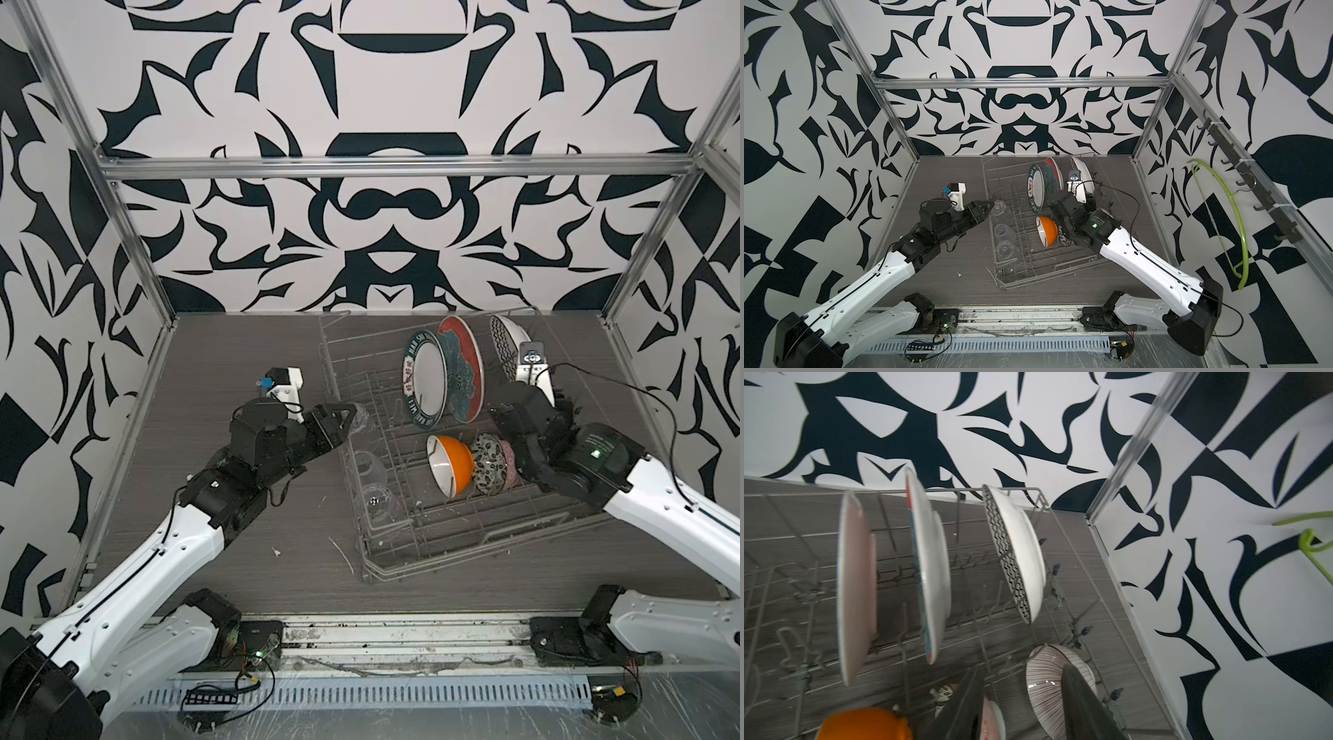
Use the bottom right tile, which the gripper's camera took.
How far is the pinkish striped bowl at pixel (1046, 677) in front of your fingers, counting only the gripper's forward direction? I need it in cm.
About 13.3 centimetres, forward only.
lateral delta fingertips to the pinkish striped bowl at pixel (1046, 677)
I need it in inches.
Best guess: 1.1 inches right.
